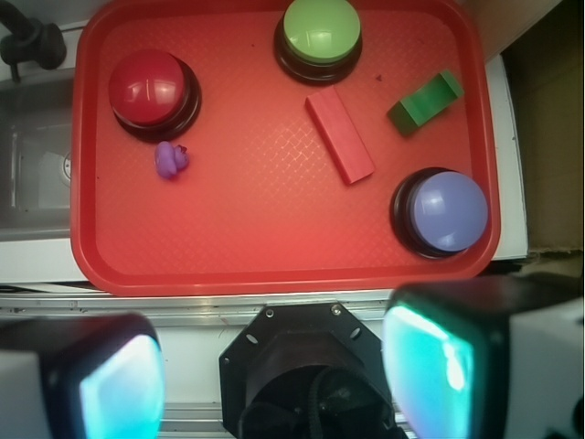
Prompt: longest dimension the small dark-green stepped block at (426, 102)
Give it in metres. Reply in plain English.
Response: It measures roughly 0.071 m.

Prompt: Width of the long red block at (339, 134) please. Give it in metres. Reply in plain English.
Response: Close to 0.033 m.

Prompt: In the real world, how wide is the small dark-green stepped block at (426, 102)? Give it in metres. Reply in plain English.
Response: I'd estimate 0.031 m.

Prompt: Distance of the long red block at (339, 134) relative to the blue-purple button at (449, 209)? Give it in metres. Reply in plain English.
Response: About 0.120 m, straight-line.

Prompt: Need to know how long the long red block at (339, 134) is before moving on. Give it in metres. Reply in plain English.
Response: About 0.093 m, I think.

